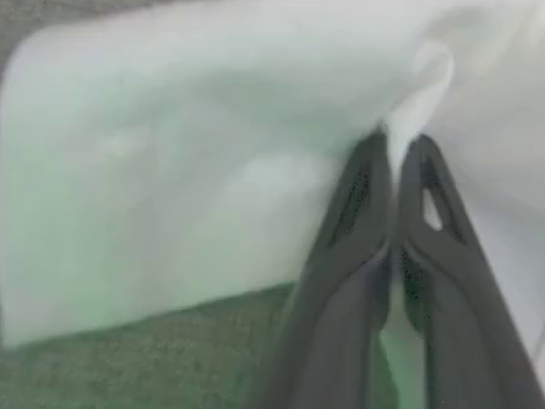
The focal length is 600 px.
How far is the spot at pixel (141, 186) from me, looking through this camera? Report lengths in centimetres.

Around 9 cm.

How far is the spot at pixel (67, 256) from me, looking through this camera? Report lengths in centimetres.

Around 9 cm.

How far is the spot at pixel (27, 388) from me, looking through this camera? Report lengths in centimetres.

Around 9 cm.

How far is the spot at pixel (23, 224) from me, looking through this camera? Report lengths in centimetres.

Around 9 cm.

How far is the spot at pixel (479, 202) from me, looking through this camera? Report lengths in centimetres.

Around 10 cm.

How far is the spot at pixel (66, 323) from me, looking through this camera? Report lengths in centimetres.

Around 9 cm.

